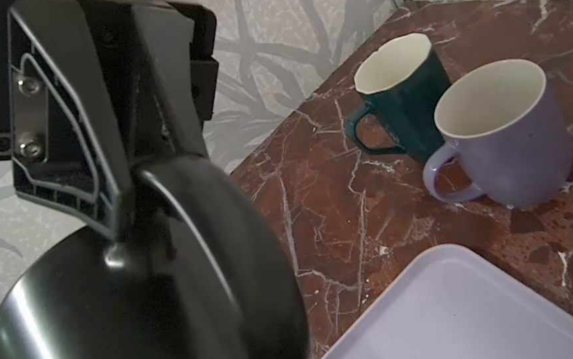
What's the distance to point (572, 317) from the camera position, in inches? It's 12.0 in away.
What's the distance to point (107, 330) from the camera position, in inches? It's 4.2 in away.
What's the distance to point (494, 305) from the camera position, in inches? It's 13.8 in away.
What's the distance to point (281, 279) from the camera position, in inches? It's 3.5 in away.
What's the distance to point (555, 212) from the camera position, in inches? It's 14.7 in away.
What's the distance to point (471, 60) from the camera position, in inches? It's 22.2 in away.
